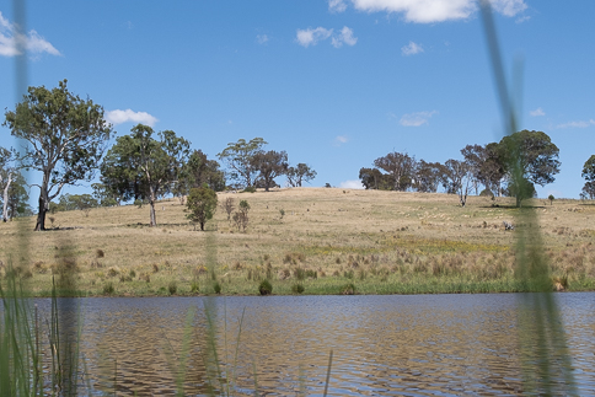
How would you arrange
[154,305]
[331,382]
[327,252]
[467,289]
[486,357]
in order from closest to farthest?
[331,382]
[486,357]
[154,305]
[467,289]
[327,252]

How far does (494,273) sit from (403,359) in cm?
1789

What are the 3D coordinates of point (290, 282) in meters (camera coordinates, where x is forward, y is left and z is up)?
(25.63, 0.22, -2.93)

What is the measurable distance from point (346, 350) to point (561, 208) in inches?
2742

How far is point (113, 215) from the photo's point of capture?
69.2 m

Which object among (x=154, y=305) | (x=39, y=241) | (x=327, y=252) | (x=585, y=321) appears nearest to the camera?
(x=585, y=321)

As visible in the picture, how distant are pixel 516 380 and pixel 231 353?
140 inches

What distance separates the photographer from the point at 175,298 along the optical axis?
2306 cm

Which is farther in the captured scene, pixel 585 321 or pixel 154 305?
pixel 154 305

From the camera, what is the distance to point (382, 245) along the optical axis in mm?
38566

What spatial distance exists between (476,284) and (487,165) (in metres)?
57.3

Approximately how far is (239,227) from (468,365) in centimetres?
4082

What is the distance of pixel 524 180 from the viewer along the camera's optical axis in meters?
0.90

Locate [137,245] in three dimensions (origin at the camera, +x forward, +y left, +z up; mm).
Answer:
(38832, 8399, -2465)

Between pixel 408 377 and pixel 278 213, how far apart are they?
2144 inches

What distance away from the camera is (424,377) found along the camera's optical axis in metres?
7.27

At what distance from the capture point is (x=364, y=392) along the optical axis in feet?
21.6

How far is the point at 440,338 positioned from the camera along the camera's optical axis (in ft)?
35.1

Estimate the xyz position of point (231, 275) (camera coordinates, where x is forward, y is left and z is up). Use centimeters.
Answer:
(2767, 245, -292)

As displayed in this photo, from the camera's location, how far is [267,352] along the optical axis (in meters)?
9.29

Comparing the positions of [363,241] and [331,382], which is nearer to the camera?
[331,382]

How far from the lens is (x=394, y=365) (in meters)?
8.14

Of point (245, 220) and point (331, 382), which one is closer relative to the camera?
point (331, 382)
